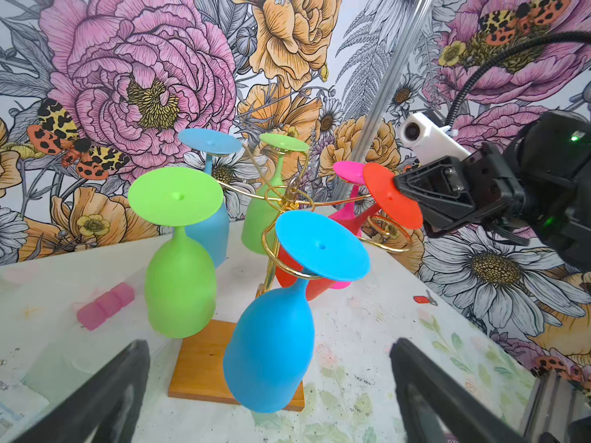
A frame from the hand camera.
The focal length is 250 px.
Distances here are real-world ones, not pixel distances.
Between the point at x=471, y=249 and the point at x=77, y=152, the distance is 100.9 cm.
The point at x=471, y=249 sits 78.7 cm from the camera.
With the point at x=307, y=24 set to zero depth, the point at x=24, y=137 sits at -21.2 cm.
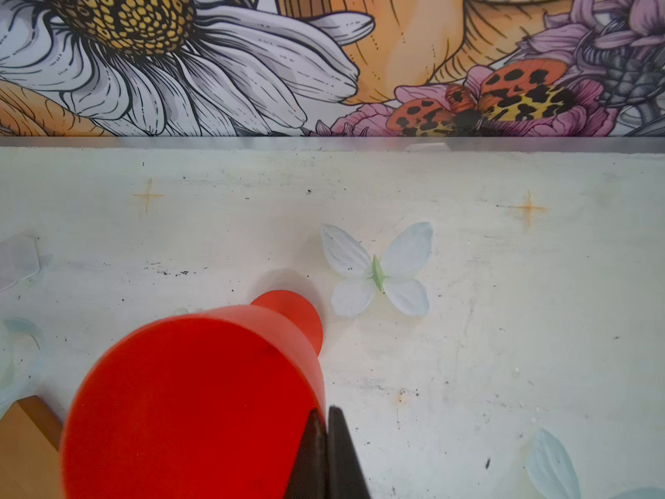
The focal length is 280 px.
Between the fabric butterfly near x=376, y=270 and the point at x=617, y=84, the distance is 22.5 cm.
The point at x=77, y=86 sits 25.6 cm from the camera.
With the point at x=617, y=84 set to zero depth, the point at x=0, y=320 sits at 6.4 cm.
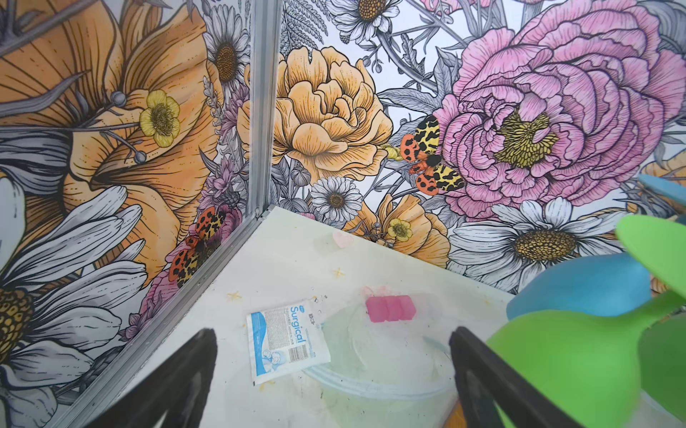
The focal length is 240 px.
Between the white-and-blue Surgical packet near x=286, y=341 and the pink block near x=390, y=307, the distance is 19.0 cm.
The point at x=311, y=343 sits 37.5 cm from the camera.
